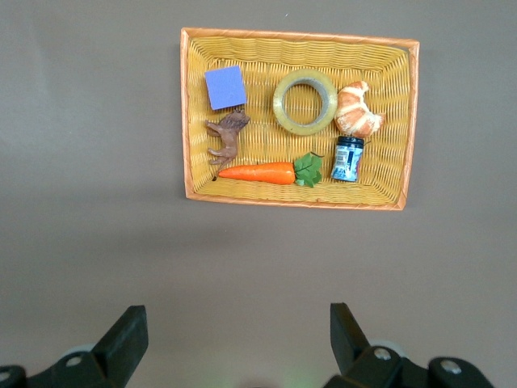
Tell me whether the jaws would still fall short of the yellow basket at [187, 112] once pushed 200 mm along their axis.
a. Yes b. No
a
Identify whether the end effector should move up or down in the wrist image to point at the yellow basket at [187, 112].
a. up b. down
a
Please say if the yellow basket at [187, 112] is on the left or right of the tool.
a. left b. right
a
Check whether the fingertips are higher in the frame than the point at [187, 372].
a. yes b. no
a
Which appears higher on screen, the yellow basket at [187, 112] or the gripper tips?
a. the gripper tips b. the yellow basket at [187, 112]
b
